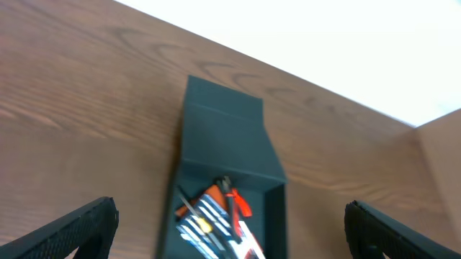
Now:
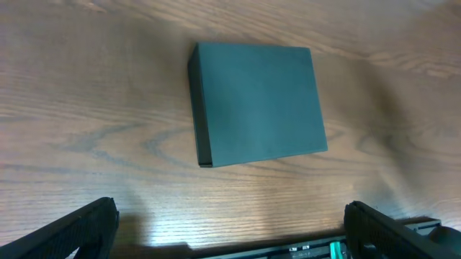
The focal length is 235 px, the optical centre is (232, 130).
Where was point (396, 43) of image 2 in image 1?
[360, 172]
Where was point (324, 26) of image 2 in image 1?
[287, 154]
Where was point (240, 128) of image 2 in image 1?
out of view
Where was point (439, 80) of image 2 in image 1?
[408, 213]
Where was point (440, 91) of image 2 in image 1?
[412, 226]
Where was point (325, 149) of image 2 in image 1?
out of view
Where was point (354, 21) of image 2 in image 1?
[317, 149]
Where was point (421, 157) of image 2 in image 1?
out of view
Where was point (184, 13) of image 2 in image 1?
[143, 134]
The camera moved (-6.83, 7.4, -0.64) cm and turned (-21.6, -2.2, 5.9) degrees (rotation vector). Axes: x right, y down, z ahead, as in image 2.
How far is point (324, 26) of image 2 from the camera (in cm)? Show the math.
Match in image 1: (287, 154)
Lens distortion: small
Corrected for the turn = (287, 154) rotated by (21.6, 2.2, -5.9) degrees = (297, 57)
Disparity in y = 57 - 26 = 31 px
Pixels from centre = 57 - 130 = -73 px
Depth = (focal length * move down - pixels from centre * move ahead) / disparity = (235 * 7.4 - (-73) * (-0.64)) / 31 = (1739 - 46.72) / 31 = 1692.28 / 31 = 54.6 cm
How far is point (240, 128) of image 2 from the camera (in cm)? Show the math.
Match in image 1: out of view, so can't triangulate
Depth by eye ~ 33.3 cm
